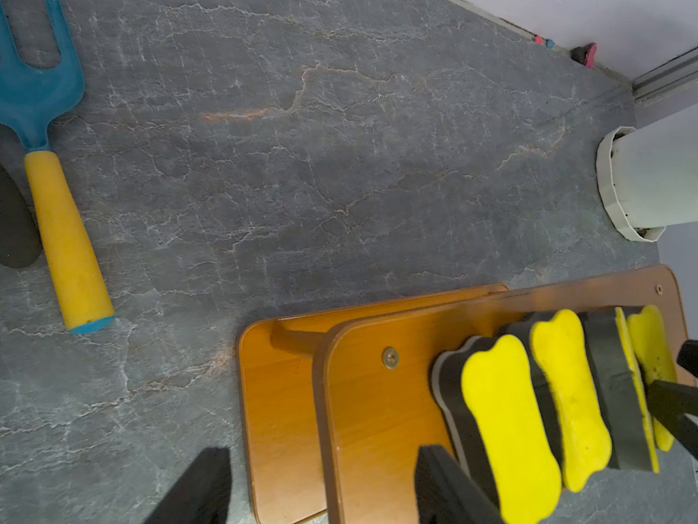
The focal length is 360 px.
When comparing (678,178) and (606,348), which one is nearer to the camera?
(606,348)

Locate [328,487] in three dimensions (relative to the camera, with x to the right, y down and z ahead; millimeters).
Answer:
(-8, 77, 130)

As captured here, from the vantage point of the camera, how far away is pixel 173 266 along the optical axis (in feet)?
0.775

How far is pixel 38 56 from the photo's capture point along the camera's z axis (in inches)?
8.24

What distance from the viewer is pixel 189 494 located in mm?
75

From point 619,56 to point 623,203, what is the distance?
0.255 meters

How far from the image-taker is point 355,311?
11.83 inches

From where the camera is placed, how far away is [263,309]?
0.869 ft

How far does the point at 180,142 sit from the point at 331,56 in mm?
163

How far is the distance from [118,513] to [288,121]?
11.12 inches

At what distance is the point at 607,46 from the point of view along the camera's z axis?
591mm

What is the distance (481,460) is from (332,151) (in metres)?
0.246

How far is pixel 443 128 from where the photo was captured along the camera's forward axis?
392mm

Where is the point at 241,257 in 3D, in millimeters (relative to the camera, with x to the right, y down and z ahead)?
(-81, -3, 261)

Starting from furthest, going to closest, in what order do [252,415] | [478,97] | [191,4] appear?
[478,97], [191,4], [252,415]

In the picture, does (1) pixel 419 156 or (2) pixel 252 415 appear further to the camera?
(1) pixel 419 156

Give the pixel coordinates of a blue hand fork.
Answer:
(47, 170)

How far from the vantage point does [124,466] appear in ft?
0.678
